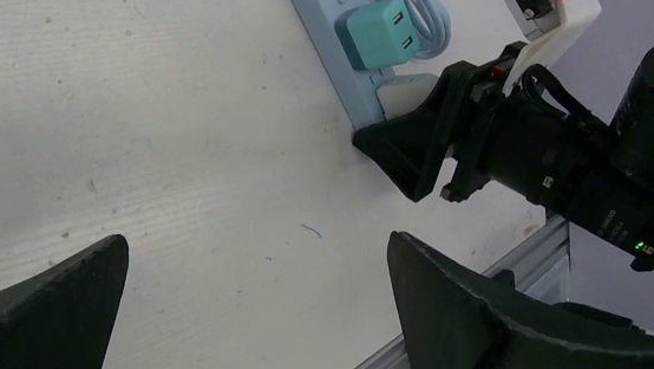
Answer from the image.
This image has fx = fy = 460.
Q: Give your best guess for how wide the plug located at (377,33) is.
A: Approximately 48 millimeters.
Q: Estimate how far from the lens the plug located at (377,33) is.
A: Approximately 301 millimeters.
